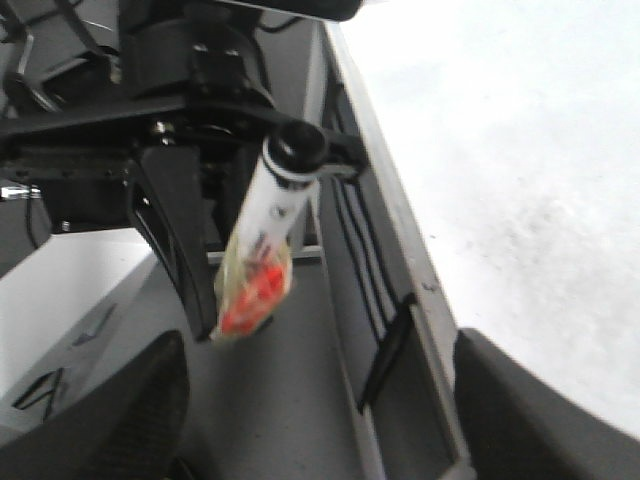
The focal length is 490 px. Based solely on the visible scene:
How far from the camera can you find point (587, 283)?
0.28 metres

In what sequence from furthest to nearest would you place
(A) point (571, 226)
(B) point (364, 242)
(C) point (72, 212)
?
(B) point (364, 242), (C) point (72, 212), (A) point (571, 226)

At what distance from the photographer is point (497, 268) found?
32.8 centimetres

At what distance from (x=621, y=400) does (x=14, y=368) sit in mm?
477

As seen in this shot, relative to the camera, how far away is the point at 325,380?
111.6 centimetres

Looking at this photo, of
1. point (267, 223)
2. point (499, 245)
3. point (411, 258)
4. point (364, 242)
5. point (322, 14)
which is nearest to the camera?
point (267, 223)

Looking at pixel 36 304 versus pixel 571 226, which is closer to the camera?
pixel 571 226

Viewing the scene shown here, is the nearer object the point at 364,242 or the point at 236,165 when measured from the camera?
the point at 236,165

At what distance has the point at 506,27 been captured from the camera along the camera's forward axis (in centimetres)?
41.1

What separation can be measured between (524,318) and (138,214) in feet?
0.76

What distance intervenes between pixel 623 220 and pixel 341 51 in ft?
1.28

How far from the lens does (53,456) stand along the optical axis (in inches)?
2.76

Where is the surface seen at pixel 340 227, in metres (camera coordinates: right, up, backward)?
(0.025, 0.003, -0.744)

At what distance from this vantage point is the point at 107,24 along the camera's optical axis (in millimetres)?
415

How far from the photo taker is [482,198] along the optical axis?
1.181 feet

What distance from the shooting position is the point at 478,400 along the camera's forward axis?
0.10m

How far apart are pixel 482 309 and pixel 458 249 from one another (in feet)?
0.17

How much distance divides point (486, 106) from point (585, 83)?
0.07m

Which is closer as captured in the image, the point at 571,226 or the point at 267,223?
the point at 267,223

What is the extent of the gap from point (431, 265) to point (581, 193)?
0.11 m

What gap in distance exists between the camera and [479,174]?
37.0 cm

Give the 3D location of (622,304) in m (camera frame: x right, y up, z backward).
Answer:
(0.161, -0.040, -0.266)

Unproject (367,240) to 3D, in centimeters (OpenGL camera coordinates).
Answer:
(5.5, -1.4, -61.7)
